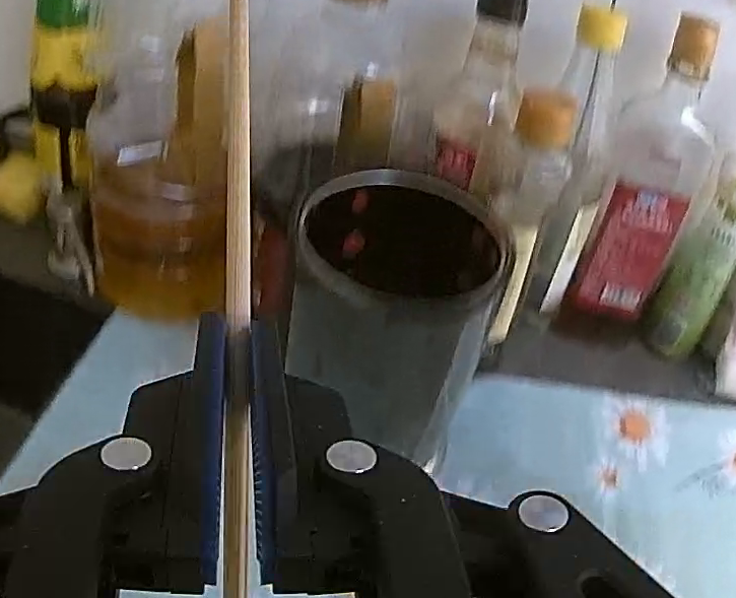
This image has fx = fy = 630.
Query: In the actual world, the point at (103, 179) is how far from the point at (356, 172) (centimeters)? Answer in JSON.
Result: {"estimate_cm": 16.4}
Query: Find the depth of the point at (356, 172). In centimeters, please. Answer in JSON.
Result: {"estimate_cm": 33.7}
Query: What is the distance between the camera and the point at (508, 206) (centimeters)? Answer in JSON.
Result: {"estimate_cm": 36.6}
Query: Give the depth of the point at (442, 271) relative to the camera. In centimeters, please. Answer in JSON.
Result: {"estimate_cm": 33.9}
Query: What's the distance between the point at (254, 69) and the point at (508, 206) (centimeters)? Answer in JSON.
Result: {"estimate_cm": 21.9}
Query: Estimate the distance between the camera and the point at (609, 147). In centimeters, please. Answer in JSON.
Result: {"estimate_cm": 38.7}
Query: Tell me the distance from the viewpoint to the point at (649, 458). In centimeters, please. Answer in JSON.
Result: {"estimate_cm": 40.9}
